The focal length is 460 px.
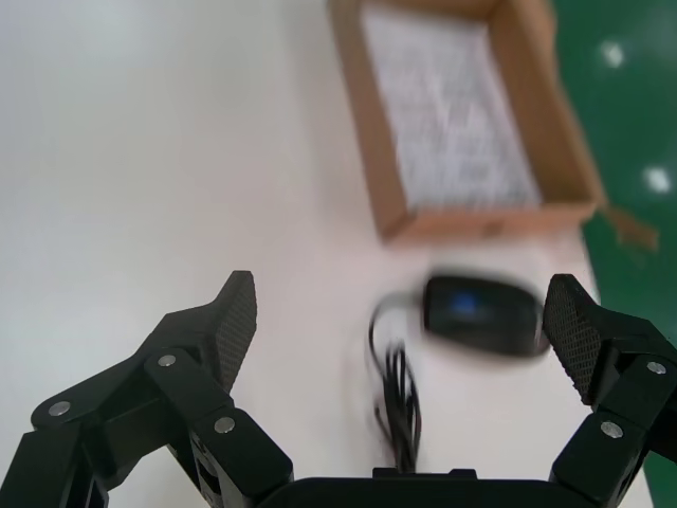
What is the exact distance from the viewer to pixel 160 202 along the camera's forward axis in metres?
0.314

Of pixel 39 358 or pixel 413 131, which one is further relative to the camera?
pixel 413 131

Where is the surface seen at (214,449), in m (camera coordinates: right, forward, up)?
(-0.020, 0.078, -0.032)

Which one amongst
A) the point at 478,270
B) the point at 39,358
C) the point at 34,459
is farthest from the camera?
the point at 478,270

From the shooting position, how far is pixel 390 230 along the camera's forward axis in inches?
13.04

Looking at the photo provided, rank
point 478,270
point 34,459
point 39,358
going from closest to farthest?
point 34,459 < point 39,358 < point 478,270

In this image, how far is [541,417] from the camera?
33.0 centimetres

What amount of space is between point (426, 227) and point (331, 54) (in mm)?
183

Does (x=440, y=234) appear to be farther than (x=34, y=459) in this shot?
Yes

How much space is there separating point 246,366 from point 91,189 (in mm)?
150

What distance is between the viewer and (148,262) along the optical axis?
0.298 meters

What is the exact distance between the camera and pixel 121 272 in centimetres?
29.2

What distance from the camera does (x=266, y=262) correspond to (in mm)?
318

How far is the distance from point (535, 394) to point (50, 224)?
348 millimetres

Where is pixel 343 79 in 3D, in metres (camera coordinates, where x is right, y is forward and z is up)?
(0.005, 0.387, 0.145)

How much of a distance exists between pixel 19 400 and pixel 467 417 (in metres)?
0.268

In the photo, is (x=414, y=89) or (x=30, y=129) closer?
(x=30, y=129)

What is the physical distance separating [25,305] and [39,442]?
0.750ft

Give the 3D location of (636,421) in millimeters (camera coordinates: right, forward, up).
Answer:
(54, 79, -31)

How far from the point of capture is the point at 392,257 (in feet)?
1.128

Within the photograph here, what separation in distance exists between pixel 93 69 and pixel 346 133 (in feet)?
0.599

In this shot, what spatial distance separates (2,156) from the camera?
0.300 m

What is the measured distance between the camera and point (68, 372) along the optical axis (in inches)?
10.49
